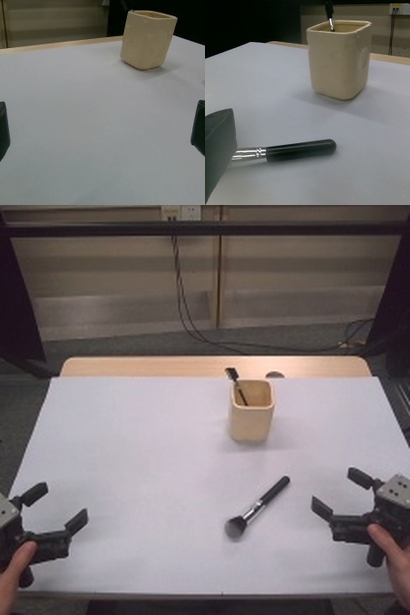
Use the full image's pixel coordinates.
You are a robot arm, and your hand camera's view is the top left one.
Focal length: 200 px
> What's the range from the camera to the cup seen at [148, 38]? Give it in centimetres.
38.3
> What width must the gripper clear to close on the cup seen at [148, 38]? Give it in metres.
0.096
